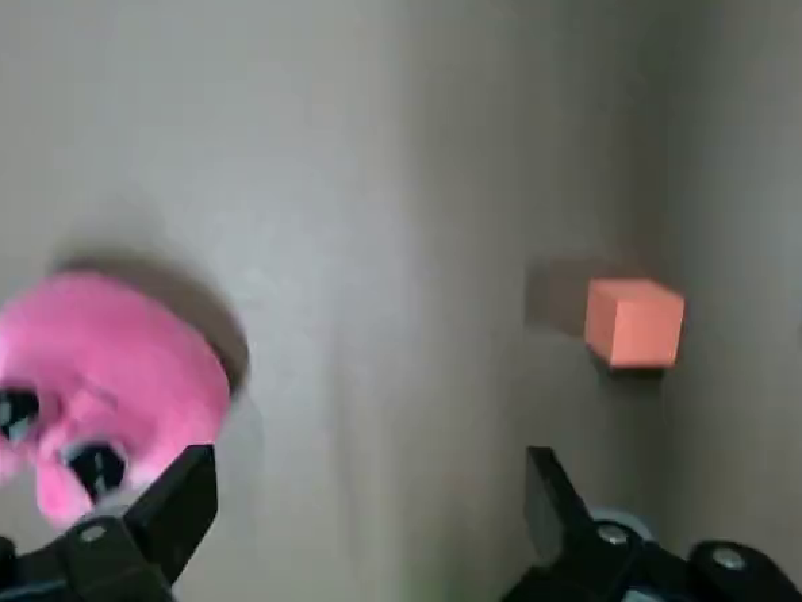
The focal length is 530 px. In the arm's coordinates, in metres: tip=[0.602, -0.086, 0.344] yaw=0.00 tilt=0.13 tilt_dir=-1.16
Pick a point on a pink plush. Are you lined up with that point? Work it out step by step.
Pink plush: at (95, 386)
Spot straight below the gripper: (379, 247)
Offset right in the image: about -0.205 m
Offset up in the image: about -0.075 m
Image right, in the arm's axes = (cos(yaw), sin(yaw)) = (cos(0.00), sin(0.00)) = (1.000, 0.000)
Image up, in the arm's axes = (-sin(yaw), cos(yaw)) = (0.000, 1.000)
Move = offset right * image right + offset up * image up = -0.205 * (1.000, 0.000) + (-0.075) * (0.000, 1.000) = (-0.205, -0.075) m
Target = tip + move = (0.602, -0.086) + (-0.205, -0.075) = (0.397, -0.161) m
Distance to move = sqrt((-0.205)^2 + (-0.075)^2) = 0.218 m
Lined up (within 0.02 m)? 0.218 >= 0.02, so no
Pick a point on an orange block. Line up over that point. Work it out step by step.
Orange block: at (633, 322)
Spot straight below the gripper: (379, 247)
Offset right in the image: about 0.222 m
Offset up in the image: about -0.057 m
Image right, in the arm's axes = (cos(yaw), sin(yaw)) = (cos(0.00), sin(0.00)) = (1.000, 0.000)
Image up, in the arm's axes = (-sin(yaw), cos(yaw)) = (0.000, 1.000)
Move = offset right * image right + offset up * image up = 0.222 * (1.000, 0.000) + (-0.057) * (0.000, 1.000) = (0.222, -0.057) m
Target = tip + move = (0.602, -0.086) + (0.222, -0.057) = (0.824, -0.143) m
Distance to move = sqrt(0.222^2 + (-0.057)^2) = 0.229 m
Lined up already (within 0.02 m)? 0.229 >= 0.02, so no
